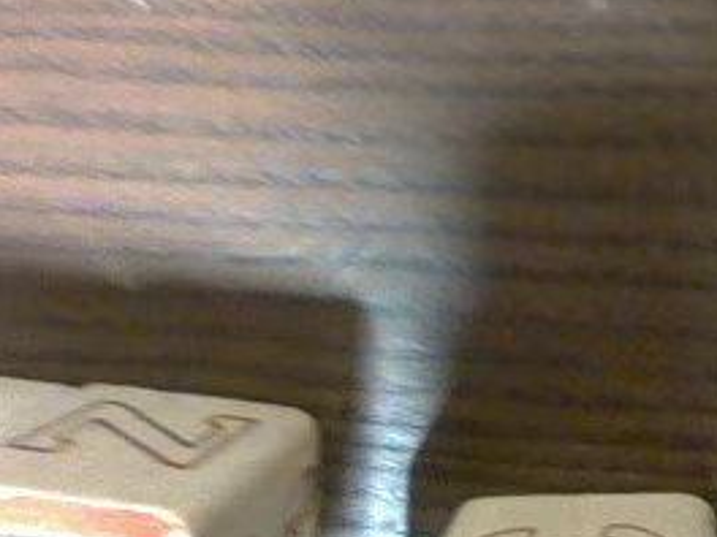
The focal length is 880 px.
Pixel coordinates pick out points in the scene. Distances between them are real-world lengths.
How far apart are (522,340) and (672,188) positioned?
0.078 feet

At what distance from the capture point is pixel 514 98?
3.71 inches

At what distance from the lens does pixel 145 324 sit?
4.42 inches

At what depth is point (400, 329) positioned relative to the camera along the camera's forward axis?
4.02 inches

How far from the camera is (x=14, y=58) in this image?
11.3 centimetres

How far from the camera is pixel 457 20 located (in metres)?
0.095

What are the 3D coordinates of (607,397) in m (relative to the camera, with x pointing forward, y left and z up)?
(0.095, -0.028, -0.014)

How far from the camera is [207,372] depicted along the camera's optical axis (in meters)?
0.111

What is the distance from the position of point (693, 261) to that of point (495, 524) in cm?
3.6

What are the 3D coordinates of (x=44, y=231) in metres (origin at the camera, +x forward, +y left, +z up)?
(0.115, 0.036, 0.004)

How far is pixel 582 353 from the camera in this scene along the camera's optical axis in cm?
9.6

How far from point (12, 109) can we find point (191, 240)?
0.085 feet

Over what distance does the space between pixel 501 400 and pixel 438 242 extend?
19mm

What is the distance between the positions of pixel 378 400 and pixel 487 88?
0.124ft

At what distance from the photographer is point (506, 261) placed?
97 millimetres

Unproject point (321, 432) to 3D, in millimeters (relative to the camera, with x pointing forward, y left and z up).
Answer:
(107, 4, -19)

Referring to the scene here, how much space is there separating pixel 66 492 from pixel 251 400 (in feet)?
0.094

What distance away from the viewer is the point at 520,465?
0.327ft
